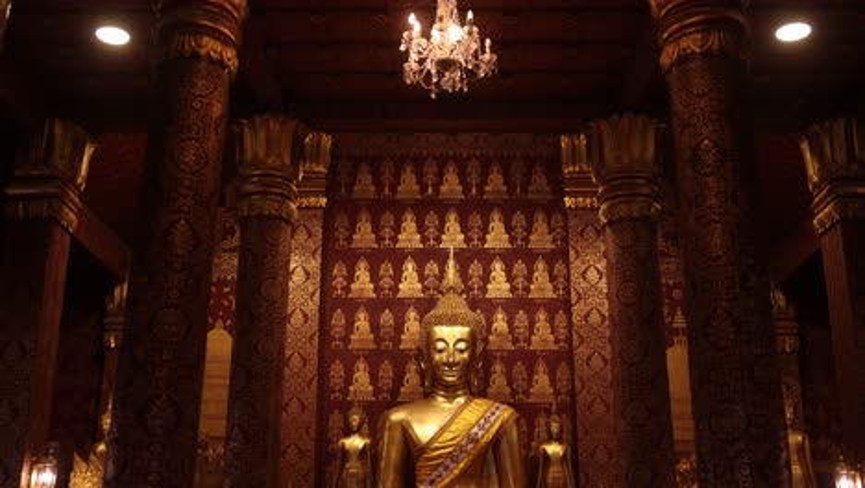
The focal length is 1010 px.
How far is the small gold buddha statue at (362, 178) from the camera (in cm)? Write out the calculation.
Opposite edges: (363, 162), (363, 197)
Actual span ≈ 36.6 cm
Span in the image = 197 - 162 = 35 px
Depth = focal length × actual span / span in the image = 1010 × 36.6 / 35 = 1056.2 cm
